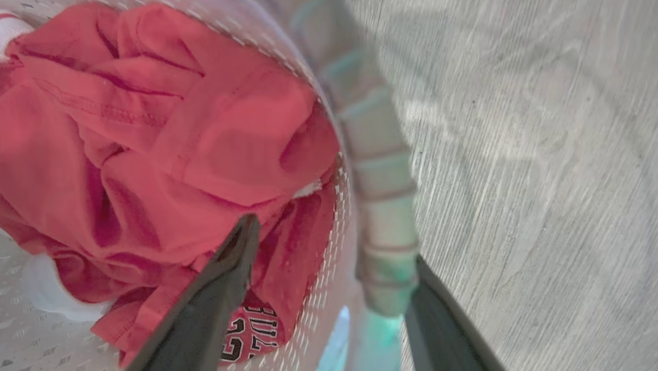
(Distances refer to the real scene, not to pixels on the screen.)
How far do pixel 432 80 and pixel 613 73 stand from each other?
103 millimetres

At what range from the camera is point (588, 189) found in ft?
0.601

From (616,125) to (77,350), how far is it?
353mm

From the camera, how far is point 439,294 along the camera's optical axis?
0.074 m

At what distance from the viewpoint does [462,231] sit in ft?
0.654

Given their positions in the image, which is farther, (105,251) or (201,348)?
(105,251)

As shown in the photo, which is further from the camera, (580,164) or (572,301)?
(572,301)

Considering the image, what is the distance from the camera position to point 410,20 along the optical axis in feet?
0.561

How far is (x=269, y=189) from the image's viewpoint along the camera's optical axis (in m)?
0.119

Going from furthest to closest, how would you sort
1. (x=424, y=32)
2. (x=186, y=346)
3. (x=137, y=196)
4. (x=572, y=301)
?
(x=572, y=301) > (x=424, y=32) > (x=137, y=196) > (x=186, y=346)

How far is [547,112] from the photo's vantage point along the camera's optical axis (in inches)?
6.90

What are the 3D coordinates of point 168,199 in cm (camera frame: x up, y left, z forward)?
(-0.7, 8.3, 14.5)

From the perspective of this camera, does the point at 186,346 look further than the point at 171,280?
No

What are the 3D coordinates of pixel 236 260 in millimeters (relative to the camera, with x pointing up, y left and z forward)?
(-21, 26, 81)

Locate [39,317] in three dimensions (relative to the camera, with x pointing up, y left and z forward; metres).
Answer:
(-0.086, 0.186, 0.170)

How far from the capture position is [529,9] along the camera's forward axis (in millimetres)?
162

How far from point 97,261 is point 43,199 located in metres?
0.048

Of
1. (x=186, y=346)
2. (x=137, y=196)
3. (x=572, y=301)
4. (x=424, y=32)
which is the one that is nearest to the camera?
(x=186, y=346)

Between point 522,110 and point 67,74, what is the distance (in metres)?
0.242

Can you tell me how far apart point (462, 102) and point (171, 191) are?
6.90 inches

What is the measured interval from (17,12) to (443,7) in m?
0.251

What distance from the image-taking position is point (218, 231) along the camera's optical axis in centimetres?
15.0

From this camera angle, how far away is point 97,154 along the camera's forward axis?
140 mm
